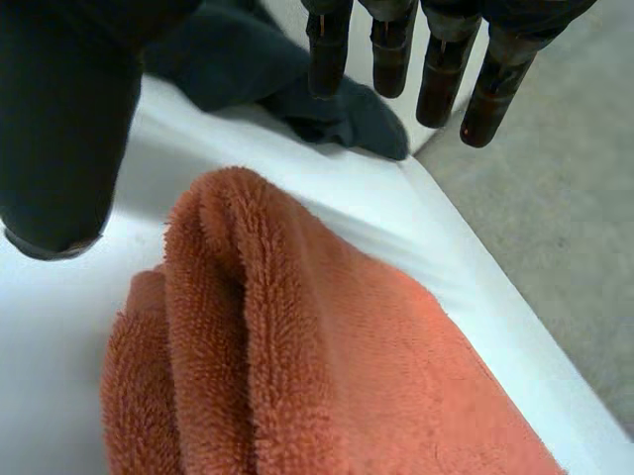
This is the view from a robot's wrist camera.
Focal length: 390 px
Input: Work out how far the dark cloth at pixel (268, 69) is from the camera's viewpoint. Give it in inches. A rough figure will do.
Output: Roughly 14 in.
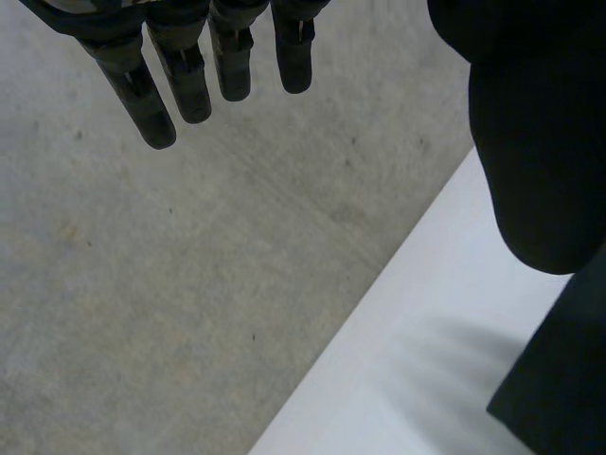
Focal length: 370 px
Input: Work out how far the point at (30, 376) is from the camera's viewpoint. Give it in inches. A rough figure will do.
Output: Roughly 20 in.
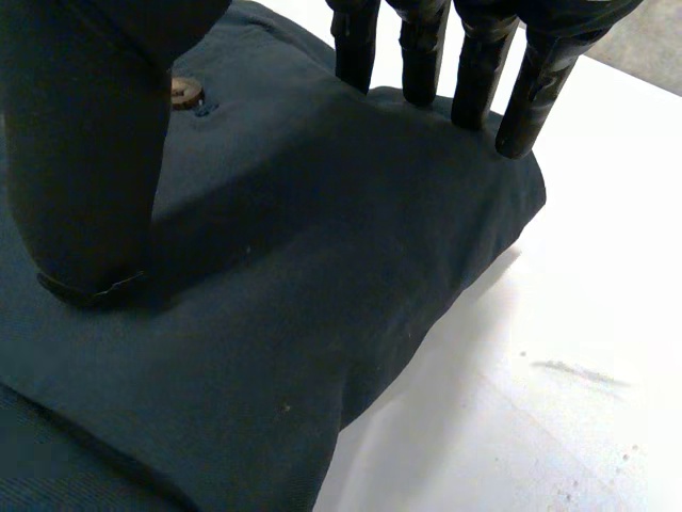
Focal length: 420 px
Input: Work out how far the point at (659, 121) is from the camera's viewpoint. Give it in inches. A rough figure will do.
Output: Roughly 17 in.
